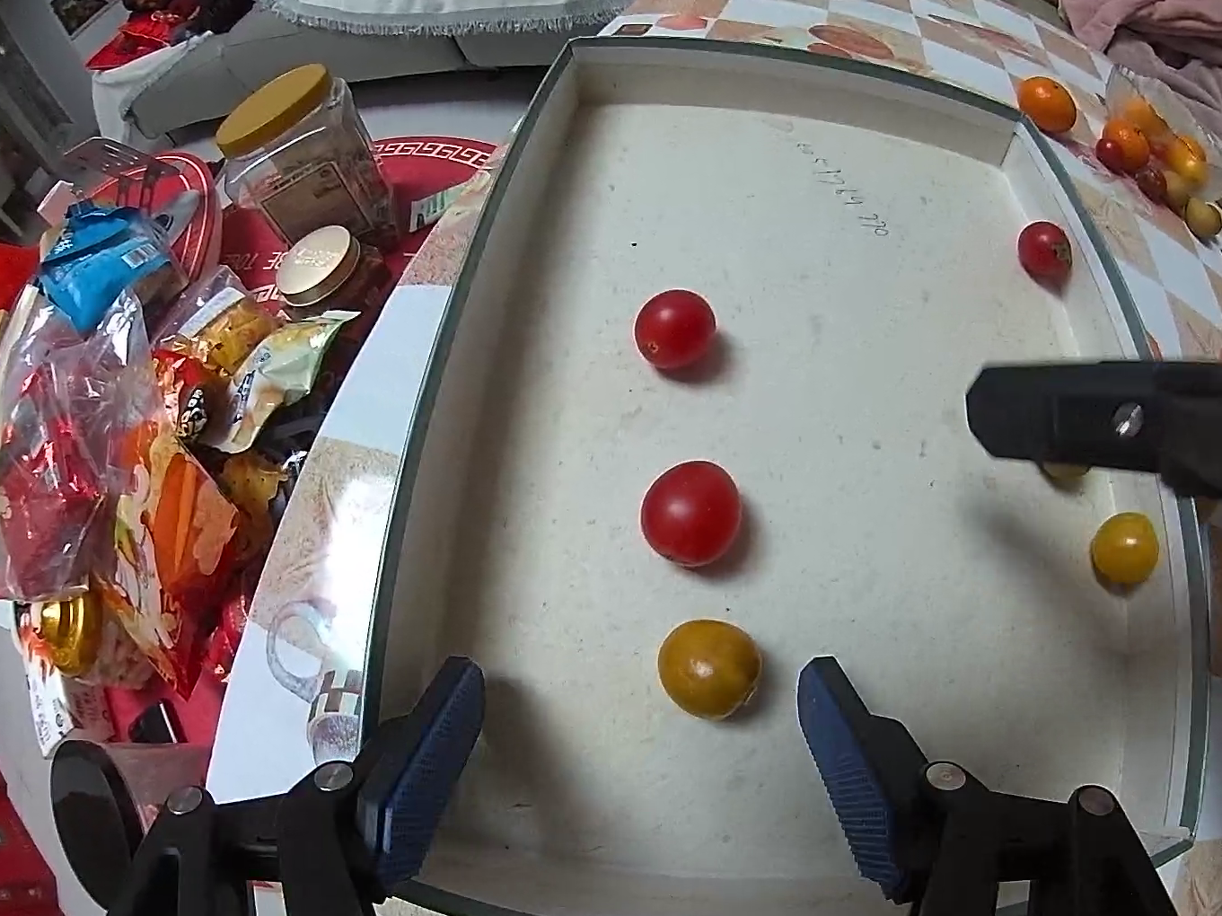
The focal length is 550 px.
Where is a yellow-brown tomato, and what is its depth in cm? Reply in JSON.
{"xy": [709, 669], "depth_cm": 11.0}
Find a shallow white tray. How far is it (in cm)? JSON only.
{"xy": [816, 194], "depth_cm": 17.3}
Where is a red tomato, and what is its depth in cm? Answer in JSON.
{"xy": [1044, 251], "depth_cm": 14.9}
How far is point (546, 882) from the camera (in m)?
0.10
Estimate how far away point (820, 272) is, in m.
0.16
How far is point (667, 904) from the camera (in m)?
0.10
